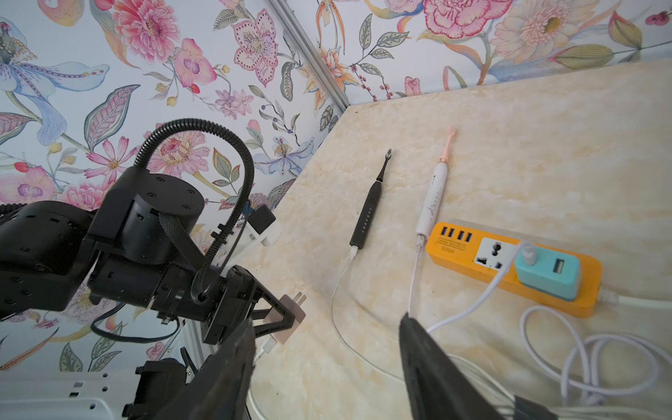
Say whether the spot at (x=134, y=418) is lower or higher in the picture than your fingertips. lower
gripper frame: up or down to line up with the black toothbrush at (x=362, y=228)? down
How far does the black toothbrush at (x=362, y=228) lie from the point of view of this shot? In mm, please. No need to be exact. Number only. 425
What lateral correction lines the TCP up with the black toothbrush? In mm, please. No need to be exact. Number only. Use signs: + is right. 59
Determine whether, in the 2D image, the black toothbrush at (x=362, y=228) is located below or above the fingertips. above
